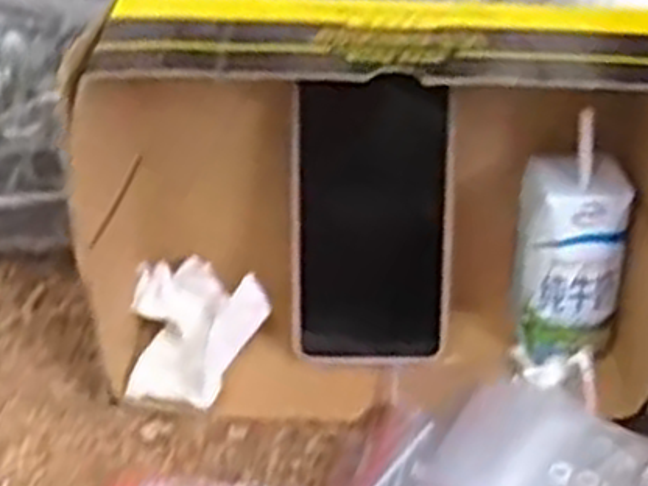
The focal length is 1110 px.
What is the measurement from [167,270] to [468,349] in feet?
0.538

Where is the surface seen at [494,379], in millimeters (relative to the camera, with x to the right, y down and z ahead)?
(87, 70, 563)

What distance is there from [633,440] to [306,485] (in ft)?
0.525

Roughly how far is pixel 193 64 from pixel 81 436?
0.651ft

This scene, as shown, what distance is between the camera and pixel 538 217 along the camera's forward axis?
54.0cm

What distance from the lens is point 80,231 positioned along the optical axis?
504 millimetres

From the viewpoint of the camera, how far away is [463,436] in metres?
0.538

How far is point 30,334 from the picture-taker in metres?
0.611

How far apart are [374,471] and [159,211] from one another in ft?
0.578

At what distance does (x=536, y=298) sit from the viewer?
0.565 metres

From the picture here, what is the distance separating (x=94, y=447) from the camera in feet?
1.790

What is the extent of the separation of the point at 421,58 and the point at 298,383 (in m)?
0.194

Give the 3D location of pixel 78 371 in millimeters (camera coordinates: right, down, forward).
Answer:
(-126, 66, 584)

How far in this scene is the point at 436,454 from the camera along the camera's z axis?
531mm

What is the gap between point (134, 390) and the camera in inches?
21.98

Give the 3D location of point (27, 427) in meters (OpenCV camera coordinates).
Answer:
(-0.144, 0.090, 0.556)

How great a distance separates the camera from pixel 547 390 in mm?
557

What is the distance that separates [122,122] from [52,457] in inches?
6.42
